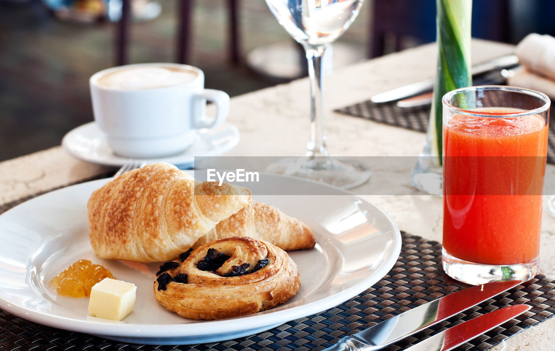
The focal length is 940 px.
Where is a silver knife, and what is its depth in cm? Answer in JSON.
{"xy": [432, 81], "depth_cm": 94.1}
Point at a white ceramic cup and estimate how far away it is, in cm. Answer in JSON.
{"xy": [153, 108], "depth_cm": 75.6}
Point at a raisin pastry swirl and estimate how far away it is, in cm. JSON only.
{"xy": [227, 279], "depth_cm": 54.2}
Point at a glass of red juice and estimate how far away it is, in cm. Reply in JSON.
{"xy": [494, 182], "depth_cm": 57.1}
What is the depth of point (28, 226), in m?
0.63
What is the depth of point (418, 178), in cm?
74.3
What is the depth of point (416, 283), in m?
0.59
